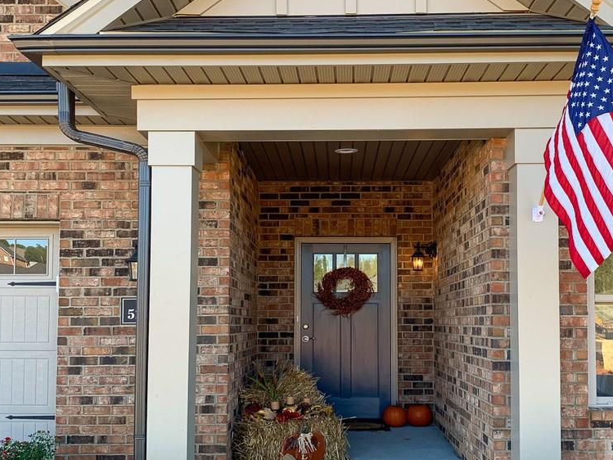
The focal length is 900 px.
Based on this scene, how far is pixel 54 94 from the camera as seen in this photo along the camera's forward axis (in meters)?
7.20

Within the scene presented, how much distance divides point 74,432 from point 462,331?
352 centimetres

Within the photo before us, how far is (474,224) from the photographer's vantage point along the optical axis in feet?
24.8

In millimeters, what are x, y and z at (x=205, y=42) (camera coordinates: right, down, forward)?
(-648, -1205, 5729)

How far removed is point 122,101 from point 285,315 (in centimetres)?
427

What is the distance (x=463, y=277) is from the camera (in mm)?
8165

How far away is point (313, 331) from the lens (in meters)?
10.5

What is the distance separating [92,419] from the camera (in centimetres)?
751

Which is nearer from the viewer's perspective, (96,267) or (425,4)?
(425,4)

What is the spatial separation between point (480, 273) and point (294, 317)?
3601 millimetres

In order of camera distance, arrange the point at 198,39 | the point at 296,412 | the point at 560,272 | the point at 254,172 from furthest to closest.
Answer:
the point at 254,172 > the point at 296,412 > the point at 560,272 > the point at 198,39

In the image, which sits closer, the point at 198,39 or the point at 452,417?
the point at 198,39

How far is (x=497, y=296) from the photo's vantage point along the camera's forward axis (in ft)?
21.9

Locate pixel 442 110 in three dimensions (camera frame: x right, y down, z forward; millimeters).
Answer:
(950, -835, 6303)

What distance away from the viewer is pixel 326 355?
34.4 ft

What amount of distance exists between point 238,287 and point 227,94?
250 centimetres

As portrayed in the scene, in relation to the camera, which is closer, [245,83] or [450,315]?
[245,83]

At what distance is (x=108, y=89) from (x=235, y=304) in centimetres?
248

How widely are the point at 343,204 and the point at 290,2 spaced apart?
168 inches

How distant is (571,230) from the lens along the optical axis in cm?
553

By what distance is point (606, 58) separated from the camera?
16.8 feet

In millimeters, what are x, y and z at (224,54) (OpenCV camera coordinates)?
(-534, -1146, 5813)

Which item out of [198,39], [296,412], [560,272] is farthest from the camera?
[296,412]
